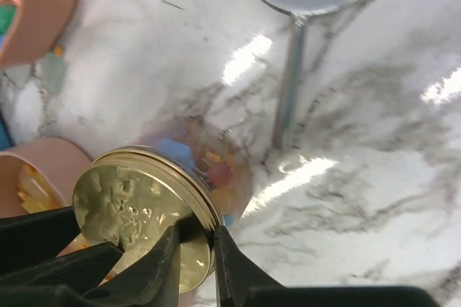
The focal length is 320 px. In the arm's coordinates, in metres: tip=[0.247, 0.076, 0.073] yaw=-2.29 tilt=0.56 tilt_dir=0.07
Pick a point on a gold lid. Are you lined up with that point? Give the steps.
Gold lid: at (133, 194)
Going straight down, the gripper lands at: (199, 234)
Gap right in the image ≈ -0.031 m
Gap up in the image ≈ 0.018 m
Image right, in the arm's axes = (cos(yaw), sin(yaw)) = (cos(-2.29), sin(-2.29)) = (-0.659, -0.752)
Image up, in the arm's axes = (-sin(yaw), cos(yaw)) = (0.752, -0.659)
Move = gap right × image right + gap up × image up = -0.031 × (-0.659, -0.752) + 0.018 × (0.752, -0.659) = (0.034, 0.011) m
Target = tip + move = (0.247, 0.076) + (0.034, 0.011) = (0.281, 0.087) m
Distance to move = √(0.034² + 0.011²) = 0.036 m
Lined up (within 0.02 m)? 0.036 ≥ 0.02, so no
